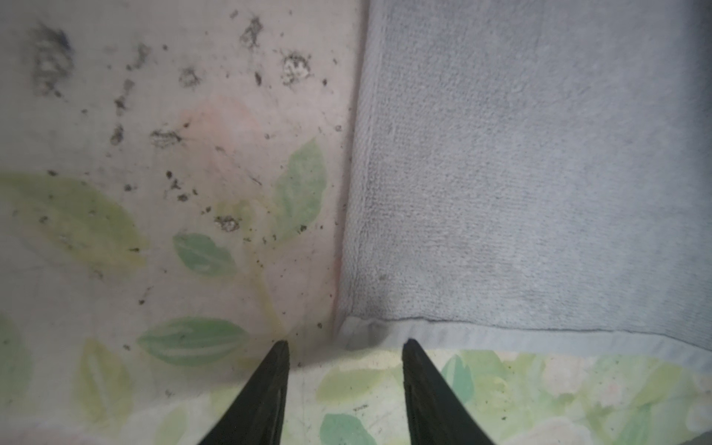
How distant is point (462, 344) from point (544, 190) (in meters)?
0.078

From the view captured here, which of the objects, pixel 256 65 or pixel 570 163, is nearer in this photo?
pixel 256 65

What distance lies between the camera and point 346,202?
0.321ft

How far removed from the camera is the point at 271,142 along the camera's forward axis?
89mm

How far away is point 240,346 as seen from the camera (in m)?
0.100

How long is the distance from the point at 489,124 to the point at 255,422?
12.2cm

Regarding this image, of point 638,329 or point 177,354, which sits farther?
point 638,329

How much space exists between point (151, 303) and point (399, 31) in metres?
0.128

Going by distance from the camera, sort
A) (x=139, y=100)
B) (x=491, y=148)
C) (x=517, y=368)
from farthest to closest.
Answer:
(x=517, y=368)
(x=491, y=148)
(x=139, y=100)

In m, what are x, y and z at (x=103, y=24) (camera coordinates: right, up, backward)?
(-0.072, 0.052, -0.074)

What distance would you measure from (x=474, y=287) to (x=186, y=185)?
12.6 centimetres

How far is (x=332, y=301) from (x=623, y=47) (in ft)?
0.531

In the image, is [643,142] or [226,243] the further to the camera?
[643,142]

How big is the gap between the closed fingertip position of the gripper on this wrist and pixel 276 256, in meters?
0.045

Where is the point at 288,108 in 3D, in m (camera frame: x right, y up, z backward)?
(-0.021, 0.035, -0.088)

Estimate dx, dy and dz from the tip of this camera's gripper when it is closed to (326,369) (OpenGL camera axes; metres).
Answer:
(-0.008, -0.013, -0.016)

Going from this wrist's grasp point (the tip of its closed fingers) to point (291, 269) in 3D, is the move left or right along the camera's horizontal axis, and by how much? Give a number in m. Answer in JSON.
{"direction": "left", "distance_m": 0.021}

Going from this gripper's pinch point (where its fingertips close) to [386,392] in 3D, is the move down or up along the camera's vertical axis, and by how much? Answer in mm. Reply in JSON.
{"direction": "down", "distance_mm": 29}

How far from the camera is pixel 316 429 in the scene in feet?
0.377

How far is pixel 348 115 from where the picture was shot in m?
0.092

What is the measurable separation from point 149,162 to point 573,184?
0.174m

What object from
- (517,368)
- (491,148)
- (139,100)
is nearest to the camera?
(139,100)

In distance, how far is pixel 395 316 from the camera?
112mm

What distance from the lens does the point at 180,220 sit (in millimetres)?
88

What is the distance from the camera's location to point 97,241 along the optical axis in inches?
3.29

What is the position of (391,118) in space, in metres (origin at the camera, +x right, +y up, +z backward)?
(0.017, 0.034, -0.095)

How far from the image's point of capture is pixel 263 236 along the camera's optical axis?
94 mm
